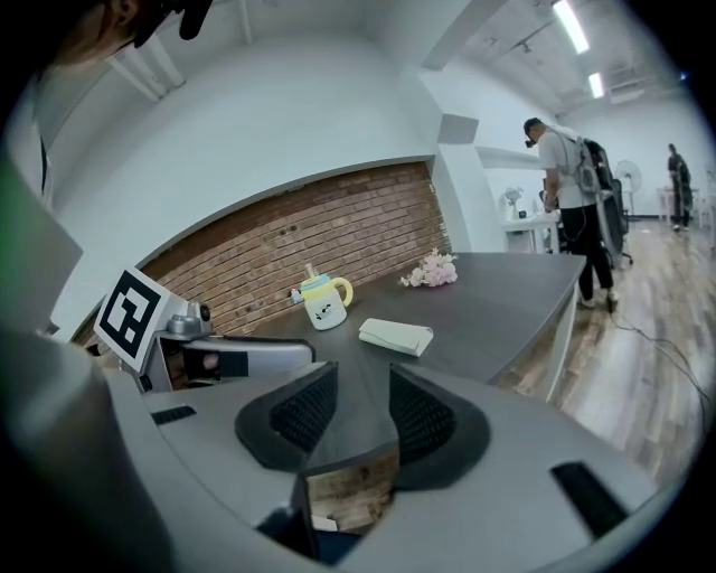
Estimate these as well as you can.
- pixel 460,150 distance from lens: 36 in.
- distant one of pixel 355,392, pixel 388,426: Pixel 355,392.
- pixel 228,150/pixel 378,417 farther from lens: Pixel 228,150.
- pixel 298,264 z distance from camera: 39 in.
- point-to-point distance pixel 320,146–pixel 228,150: 21 in.
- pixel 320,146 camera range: 31 in.
